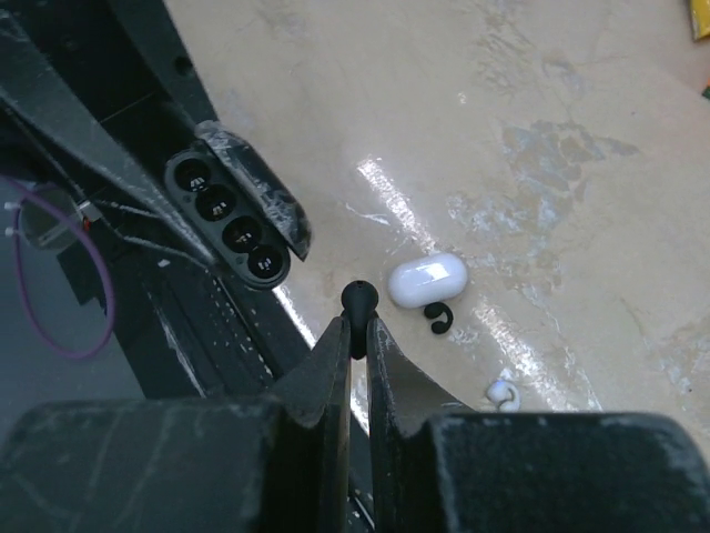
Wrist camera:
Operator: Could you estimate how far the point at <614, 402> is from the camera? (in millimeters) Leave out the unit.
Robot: 338
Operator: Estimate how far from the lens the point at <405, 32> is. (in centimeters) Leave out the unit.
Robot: 45.0
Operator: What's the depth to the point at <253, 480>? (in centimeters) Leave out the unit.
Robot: 3.1
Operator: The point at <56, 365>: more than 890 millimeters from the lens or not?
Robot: No
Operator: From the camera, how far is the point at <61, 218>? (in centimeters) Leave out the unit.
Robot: 44.5
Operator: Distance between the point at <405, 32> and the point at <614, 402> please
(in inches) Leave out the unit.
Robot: 15.7
